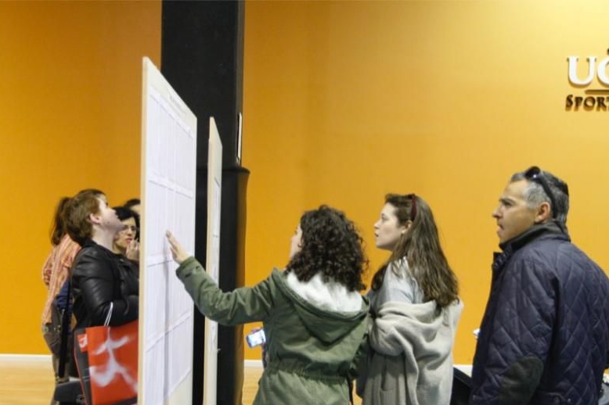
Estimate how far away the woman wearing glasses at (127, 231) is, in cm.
363.1
